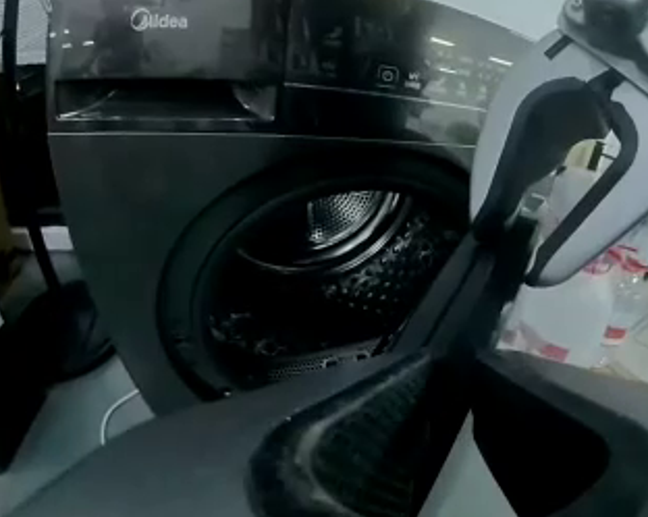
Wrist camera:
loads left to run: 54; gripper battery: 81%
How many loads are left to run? 54 loads
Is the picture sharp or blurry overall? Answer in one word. Blurry
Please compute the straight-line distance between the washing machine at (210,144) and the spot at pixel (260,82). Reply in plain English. Measured point to point, the washing machine at (210,144) and the spot at pixel (260,82) are 6.3 cm apart.
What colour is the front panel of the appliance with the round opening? Dark grey
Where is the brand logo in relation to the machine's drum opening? The logo is above the drum opening, towards the left.
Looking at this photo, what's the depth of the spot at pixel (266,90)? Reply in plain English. The distance between the lens and the spot at pixel (266,90) is 24.0 cm.
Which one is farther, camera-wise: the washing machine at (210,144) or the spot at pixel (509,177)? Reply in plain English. In this photo, of the washing machine at (210,144) and the spot at pixel (509,177), the more distant one is the washing machine at (210,144).
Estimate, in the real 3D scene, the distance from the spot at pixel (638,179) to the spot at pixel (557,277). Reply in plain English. The vector from the spot at pixel (638,179) to the spot at pixel (557,277) has a length of 5.4 cm.
